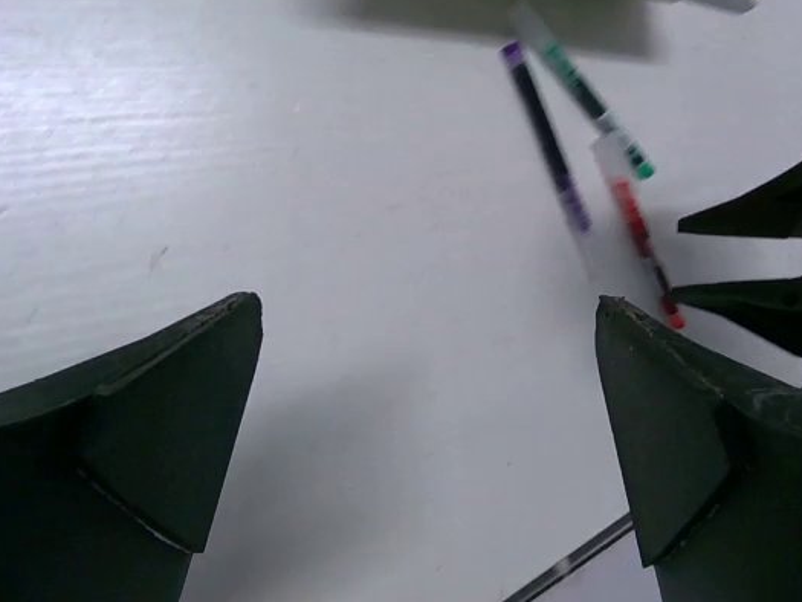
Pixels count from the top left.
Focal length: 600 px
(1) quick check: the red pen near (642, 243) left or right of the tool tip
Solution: Right
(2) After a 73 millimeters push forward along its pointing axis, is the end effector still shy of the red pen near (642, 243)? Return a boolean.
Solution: True
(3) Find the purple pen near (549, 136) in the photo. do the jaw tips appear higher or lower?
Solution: Lower
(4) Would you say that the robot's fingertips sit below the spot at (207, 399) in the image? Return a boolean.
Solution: False
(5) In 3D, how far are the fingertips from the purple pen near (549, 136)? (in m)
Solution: 0.204 meters
